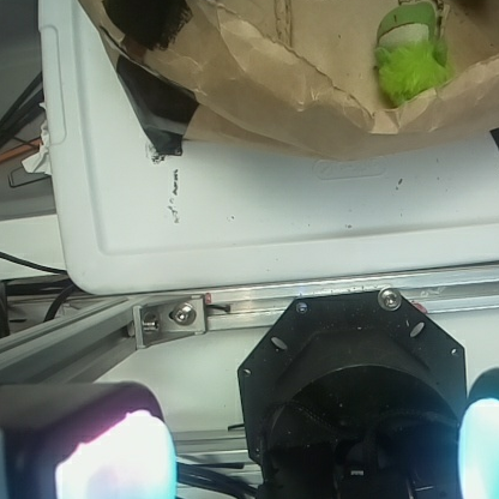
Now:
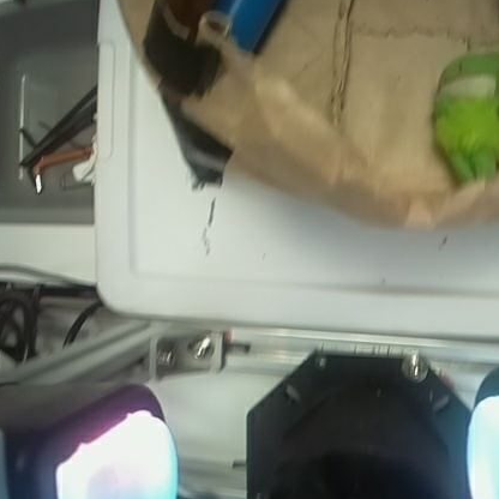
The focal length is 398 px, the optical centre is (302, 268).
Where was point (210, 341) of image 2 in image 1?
[191, 305]
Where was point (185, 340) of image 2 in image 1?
[166, 307]
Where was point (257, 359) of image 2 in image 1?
[239, 316]
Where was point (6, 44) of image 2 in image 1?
out of view
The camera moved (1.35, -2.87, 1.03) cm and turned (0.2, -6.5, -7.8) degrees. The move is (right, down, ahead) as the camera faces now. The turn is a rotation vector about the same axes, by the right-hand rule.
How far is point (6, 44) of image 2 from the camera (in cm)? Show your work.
Match in image 1: out of view, so can't triangulate
Depth ≈ 30.9 cm
